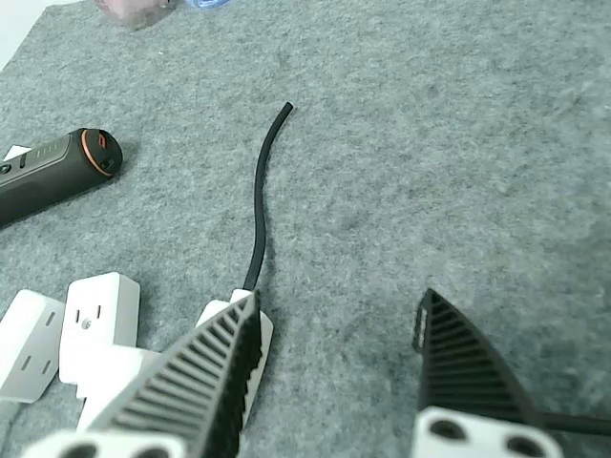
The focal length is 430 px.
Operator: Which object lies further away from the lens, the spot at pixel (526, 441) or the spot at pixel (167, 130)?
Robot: the spot at pixel (167, 130)
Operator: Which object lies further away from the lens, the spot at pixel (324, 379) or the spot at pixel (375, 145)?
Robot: the spot at pixel (375, 145)
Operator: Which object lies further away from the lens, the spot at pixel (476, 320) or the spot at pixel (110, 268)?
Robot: the spot at pixel (110, 268)
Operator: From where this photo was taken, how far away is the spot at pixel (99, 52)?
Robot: 39.0 centimetres
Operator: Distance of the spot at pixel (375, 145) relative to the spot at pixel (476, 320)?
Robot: 10.6 centimetres
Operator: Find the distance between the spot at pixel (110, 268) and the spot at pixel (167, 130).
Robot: 10.7 centimetres
